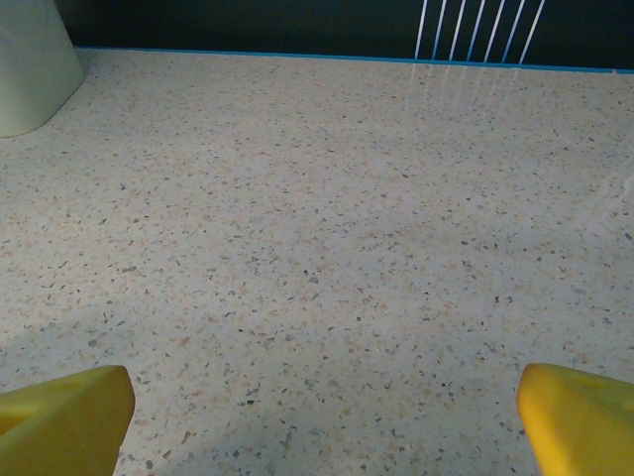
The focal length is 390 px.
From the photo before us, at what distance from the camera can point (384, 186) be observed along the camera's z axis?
0.845 feet

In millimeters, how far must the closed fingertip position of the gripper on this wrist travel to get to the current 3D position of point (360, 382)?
82

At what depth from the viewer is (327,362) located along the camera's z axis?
0.18 meters

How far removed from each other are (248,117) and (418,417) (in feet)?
0.84

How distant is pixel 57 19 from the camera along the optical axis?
0.33m

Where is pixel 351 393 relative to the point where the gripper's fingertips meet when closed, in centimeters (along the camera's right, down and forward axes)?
(1.3, 3.0, 7.3)

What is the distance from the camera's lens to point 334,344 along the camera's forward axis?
181 millimetres

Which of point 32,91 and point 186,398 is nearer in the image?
point 186,398

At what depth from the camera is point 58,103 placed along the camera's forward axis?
0.33 meters

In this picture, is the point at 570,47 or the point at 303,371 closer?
the point at 303,371

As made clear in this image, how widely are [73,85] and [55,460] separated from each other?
374 millimetres

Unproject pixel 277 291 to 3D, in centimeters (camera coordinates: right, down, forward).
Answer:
(-2.1, 2.5, 20.2)

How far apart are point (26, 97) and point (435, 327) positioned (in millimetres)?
336

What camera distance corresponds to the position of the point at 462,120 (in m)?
0.32

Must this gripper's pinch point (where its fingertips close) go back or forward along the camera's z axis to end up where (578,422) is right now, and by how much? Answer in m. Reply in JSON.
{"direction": "back", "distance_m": 0.020}

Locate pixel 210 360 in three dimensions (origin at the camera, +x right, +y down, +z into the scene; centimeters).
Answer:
(-4.9, 5.4, 17.6)

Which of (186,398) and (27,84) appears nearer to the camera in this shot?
(186,398)

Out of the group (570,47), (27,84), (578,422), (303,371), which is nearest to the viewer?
(578,422)

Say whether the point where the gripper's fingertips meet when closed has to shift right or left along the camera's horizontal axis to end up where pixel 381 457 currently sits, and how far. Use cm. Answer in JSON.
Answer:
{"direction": "right", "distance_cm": 2.3}

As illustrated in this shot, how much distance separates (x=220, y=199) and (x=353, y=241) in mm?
91

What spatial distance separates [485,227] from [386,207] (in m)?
0.06

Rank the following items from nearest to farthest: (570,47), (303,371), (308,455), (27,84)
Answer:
1. (308,455)
2. (303,371)
3. (27,84)
4. (570,47)

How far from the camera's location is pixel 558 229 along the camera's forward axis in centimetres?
23.1

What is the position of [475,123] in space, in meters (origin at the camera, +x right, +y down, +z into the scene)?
(0.127, -0.096, 0.311)

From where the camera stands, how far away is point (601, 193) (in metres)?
0.25

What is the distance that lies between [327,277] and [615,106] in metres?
0.31

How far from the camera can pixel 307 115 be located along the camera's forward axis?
1.051ft
